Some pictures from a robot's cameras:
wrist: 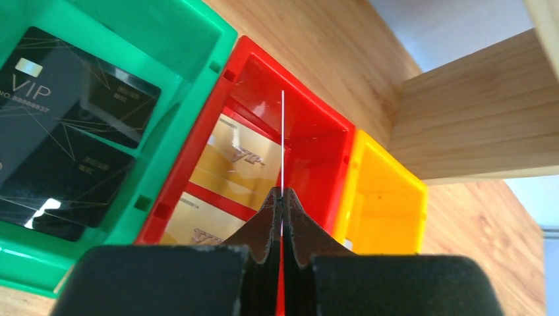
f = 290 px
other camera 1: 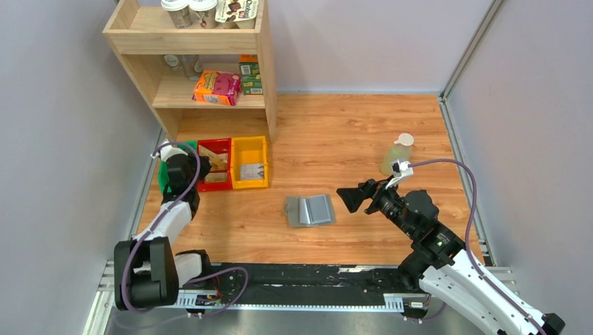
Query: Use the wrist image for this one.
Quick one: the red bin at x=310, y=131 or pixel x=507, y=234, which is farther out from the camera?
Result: pixel x=507, y=234
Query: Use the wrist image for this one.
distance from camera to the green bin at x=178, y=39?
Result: 19.7 centimetres
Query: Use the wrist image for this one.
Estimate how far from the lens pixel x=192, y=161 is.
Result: 15.5 centimetres
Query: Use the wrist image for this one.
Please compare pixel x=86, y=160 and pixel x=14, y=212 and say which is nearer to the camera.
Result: pixel x=14, y=212
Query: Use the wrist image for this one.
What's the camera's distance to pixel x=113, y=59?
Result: 20.7 centimetres
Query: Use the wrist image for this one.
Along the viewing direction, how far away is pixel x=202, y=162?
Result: 23.2 centimetres
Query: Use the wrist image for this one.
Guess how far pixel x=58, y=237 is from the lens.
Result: 17.2 centimetres
